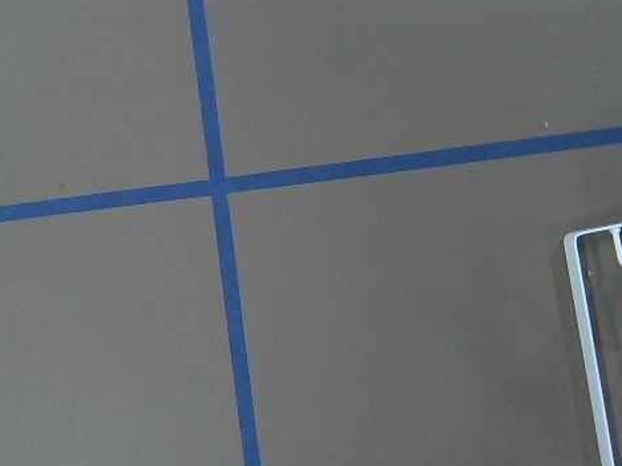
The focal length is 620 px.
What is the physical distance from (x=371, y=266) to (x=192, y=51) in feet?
0.566

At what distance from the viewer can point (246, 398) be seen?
378 millimetres

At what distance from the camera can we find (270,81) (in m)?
0.380

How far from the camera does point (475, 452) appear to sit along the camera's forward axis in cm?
37.9

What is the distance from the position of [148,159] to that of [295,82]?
10.3 cm

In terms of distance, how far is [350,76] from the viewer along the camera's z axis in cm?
38.1

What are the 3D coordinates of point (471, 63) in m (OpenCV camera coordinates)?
(0.096, -0.102, 0.381)

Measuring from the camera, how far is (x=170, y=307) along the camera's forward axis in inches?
14.87

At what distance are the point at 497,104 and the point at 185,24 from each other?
0.196m

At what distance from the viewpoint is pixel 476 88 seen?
381 mm

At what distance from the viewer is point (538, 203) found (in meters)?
0.381

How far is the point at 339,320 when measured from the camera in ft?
1.243

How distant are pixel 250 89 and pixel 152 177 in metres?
0.081

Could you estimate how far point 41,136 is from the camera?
0.379 m

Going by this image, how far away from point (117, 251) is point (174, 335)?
63 mm

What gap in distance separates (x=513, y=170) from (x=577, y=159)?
0.125 feet

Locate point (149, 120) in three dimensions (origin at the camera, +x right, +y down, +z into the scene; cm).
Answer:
(-10.0, -7.0, 37.9)

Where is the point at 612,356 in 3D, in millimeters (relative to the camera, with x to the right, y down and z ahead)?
(180, 74, 380)
